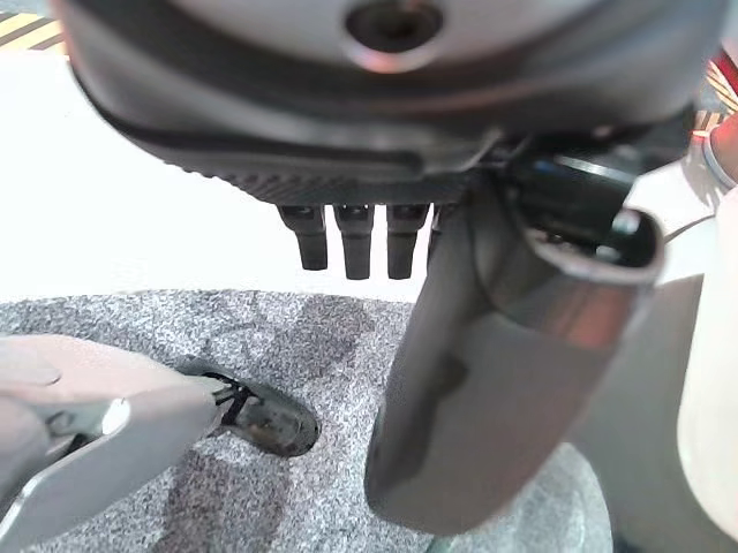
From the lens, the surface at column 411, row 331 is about 6.8 centimetres away.
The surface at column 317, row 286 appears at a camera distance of 49.3 centimetres.
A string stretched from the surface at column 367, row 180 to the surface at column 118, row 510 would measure 50.0 centimetres.
